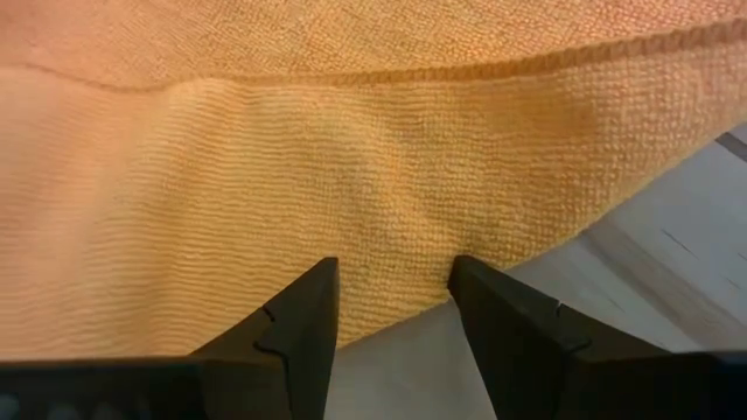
fingertips to the cloth near (245, 138) under 5 in?
1: Yes
2: No
1

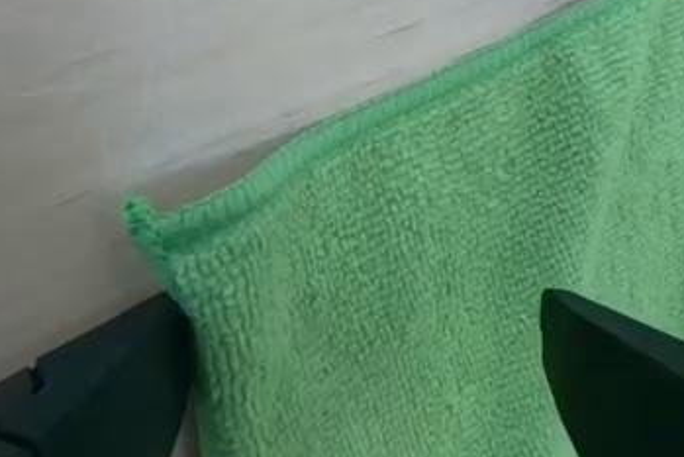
fingertips to the green towel near (663, 159) under 2 in?
1: No
2: Yes
1

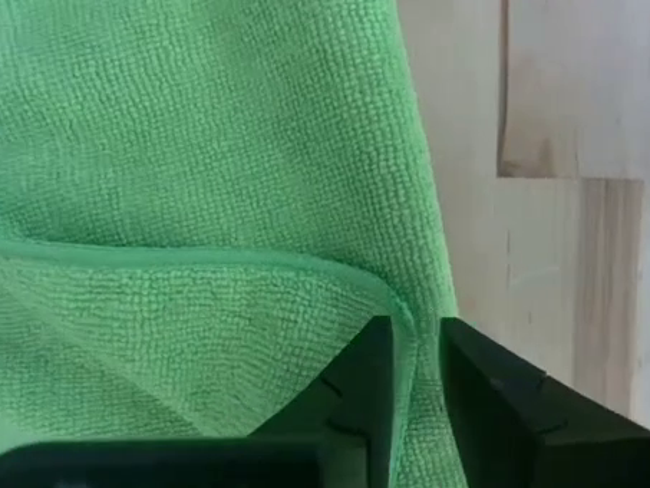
fingertips to the green towel near (181, 208) under 1.4 in?
1: No
2: Yes
1

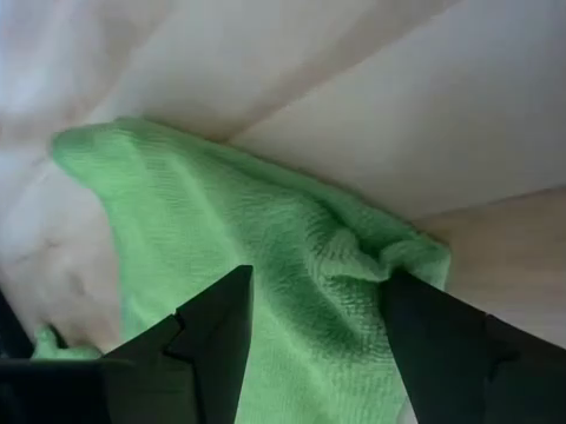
fingertips to the green towel near (212, 211) under 1 in?
1: Yes
2: No
2

